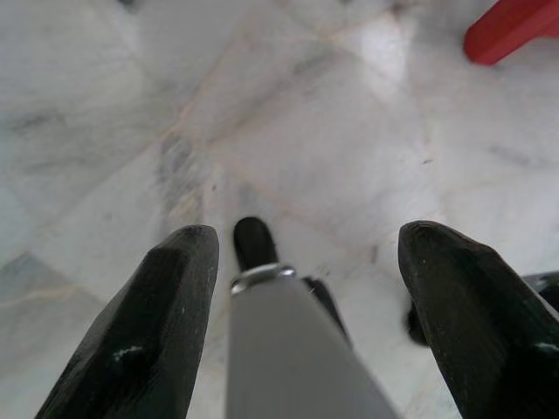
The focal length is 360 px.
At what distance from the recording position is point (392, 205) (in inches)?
26.25

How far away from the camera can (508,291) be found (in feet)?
0.209

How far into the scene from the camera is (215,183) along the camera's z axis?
64.5 centimetres

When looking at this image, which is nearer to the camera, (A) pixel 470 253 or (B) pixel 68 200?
(A) pixel 470 253

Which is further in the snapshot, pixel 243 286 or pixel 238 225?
pixel 238 225

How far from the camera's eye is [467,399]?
0.070 meters

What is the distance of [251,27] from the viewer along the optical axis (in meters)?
0.663

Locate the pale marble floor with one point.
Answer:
[332,131]

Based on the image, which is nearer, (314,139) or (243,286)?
(243,286)

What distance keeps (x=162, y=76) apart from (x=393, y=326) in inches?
24.61

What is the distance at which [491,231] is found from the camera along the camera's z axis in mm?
676

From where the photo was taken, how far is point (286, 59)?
0.663m

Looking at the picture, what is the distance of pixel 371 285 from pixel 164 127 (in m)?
0.474

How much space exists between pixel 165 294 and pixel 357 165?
629mm

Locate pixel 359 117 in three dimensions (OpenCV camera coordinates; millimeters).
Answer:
(145, -171, 670)

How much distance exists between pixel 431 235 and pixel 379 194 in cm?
59.5

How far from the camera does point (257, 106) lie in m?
0.655

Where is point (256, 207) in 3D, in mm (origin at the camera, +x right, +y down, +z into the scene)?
(-47, -2, 649)
